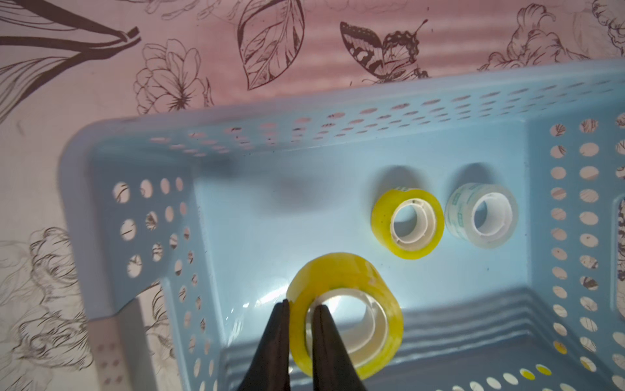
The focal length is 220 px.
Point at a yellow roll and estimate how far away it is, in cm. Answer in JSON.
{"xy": [413, 246], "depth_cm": 16.1}
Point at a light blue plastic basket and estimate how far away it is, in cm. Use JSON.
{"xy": [285, 168], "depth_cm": 15.9}
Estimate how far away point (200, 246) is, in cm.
15.5
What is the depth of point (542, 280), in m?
0.179
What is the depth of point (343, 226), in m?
0.168
